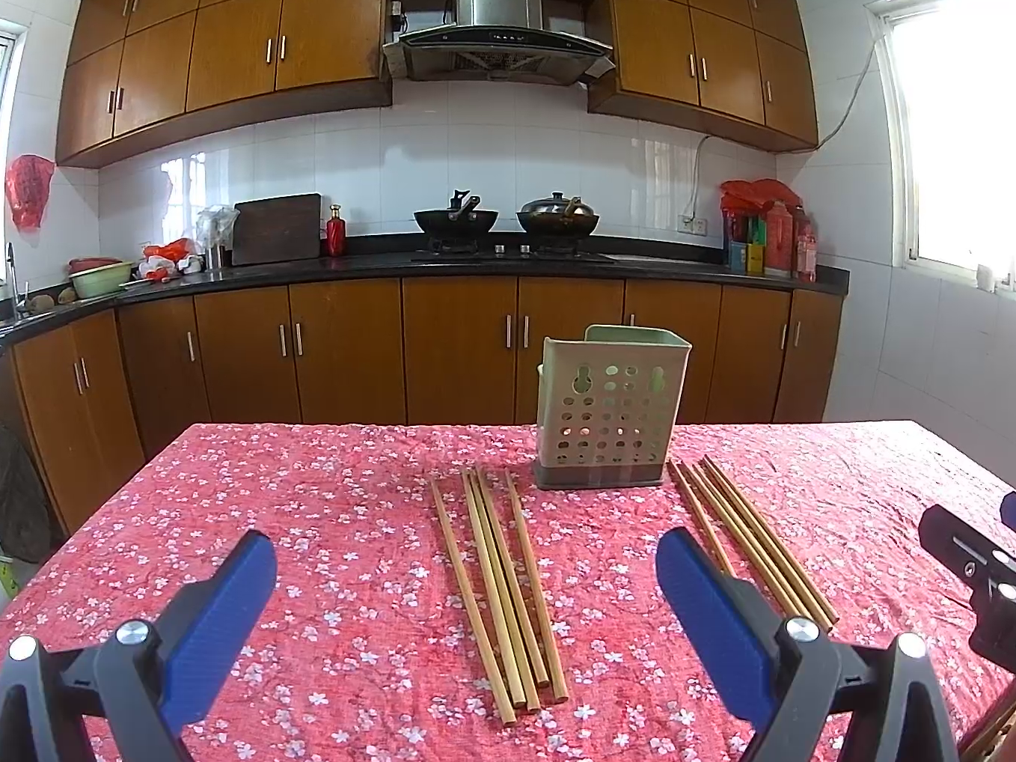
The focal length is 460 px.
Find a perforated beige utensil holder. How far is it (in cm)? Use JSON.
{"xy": [613, 387], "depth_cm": 38.3}
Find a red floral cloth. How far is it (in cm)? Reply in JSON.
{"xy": [355, 745], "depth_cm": 18.0}
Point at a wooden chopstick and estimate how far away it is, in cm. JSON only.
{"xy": [451, 546], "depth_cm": 33.7}
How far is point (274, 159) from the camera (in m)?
1.718
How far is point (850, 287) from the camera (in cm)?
147.3
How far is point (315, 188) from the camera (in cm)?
178.0
